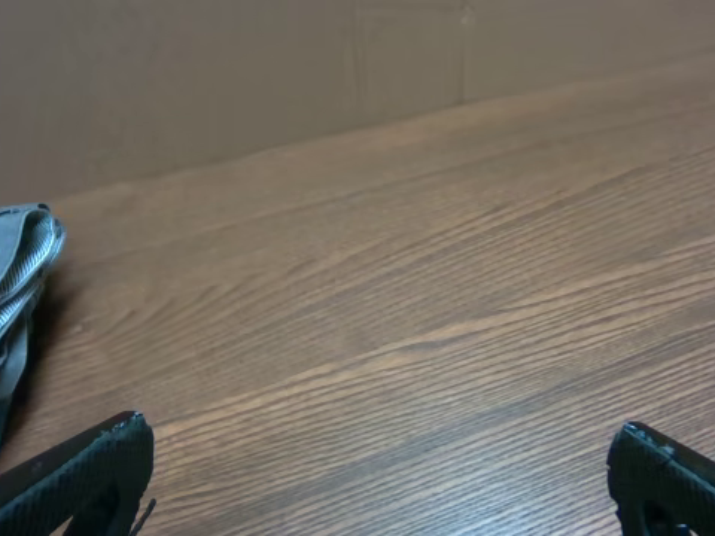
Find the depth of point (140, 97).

54 cm

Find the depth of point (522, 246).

39 cm

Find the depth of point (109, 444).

8 cm

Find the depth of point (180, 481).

27 cm

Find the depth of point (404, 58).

60 cm

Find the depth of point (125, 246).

46 cm

